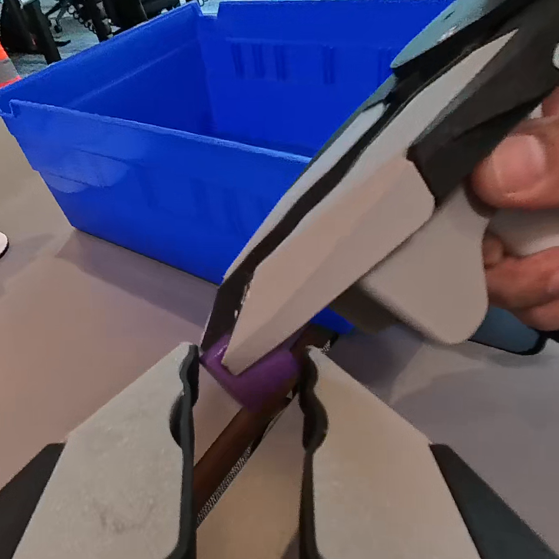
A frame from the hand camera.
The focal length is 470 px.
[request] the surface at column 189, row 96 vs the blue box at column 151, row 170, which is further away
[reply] The surface at column 189, row 96.
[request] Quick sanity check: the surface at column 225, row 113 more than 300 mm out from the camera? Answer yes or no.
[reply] Yes.
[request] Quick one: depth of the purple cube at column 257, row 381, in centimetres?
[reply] 13.1 cm.
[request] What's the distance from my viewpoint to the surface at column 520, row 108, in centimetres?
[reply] 12.3 cm.
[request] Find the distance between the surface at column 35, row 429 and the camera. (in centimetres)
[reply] 23.9 cm.
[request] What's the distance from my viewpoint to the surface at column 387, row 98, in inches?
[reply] 7.0 in.
